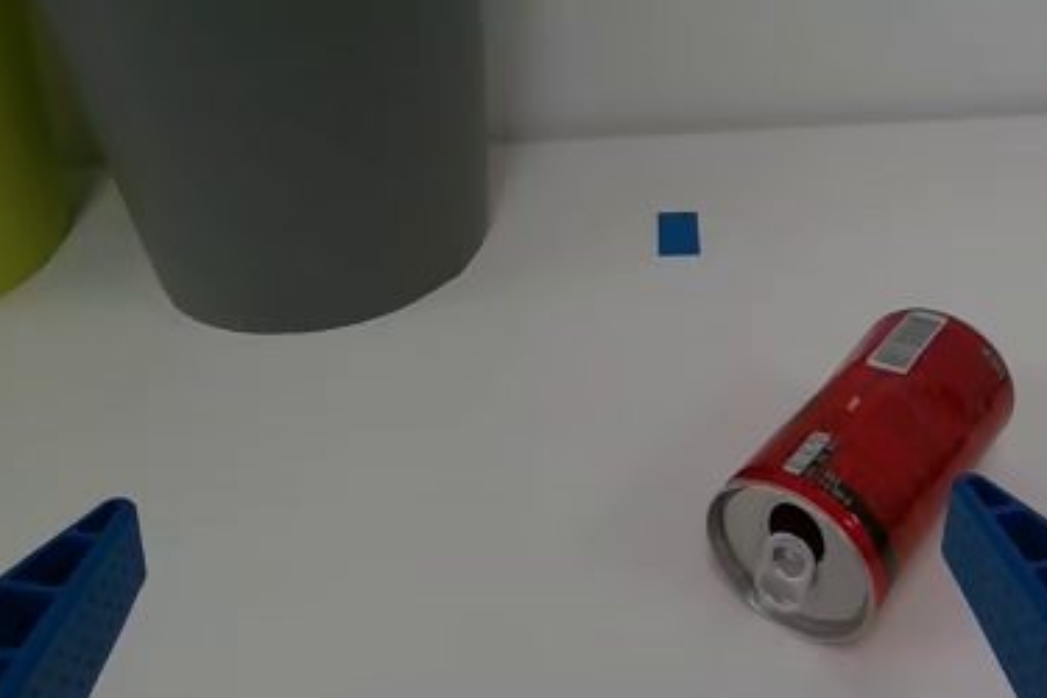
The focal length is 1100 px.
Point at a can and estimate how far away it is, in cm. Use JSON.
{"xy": [866, 473], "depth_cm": 30.0}
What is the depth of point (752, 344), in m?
0.435
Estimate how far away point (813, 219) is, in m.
0.511
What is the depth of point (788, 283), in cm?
46.9
